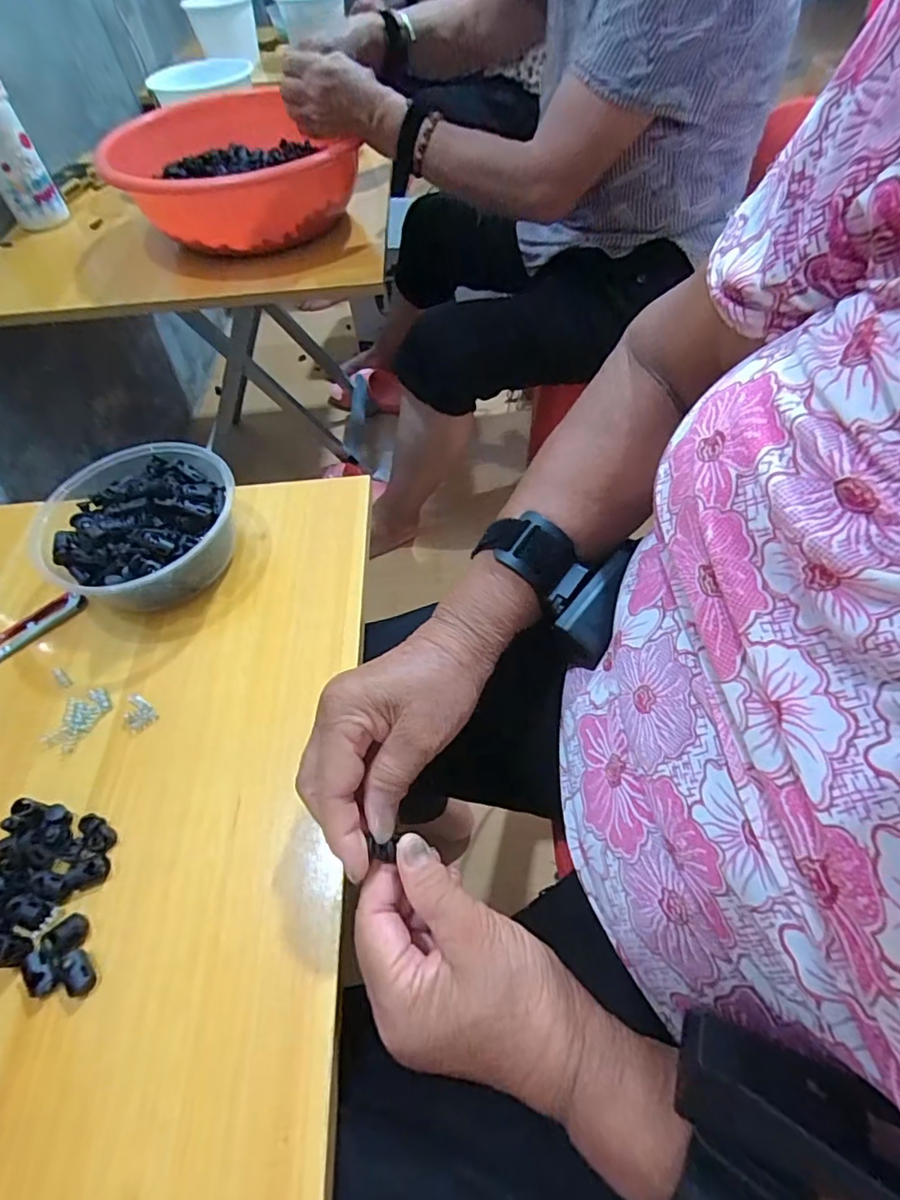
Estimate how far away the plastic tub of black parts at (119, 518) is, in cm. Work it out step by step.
Edges: (30, 536), (235, 534)
Real size ~ 15.5 cm
Size in the image = sqrt((235 - 30)**2 + (536 - 534)**2) = 205 px
Focal length ~ 550 px
Distance from the camera = focal length * real size / size in the image = 550 * 15.5 / 205 = 41.6 cm
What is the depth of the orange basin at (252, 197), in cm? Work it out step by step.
Edges: (133, 201), (358, 144)
Real size ~ 31.1 cm
Size in the image = sqrt((358 - 133)**2 + (201 - 144)**2) = 232 px
Distance from the camera = focal length * real size / size in the image = 550 * 31.1 / 232 = 73.7 cm
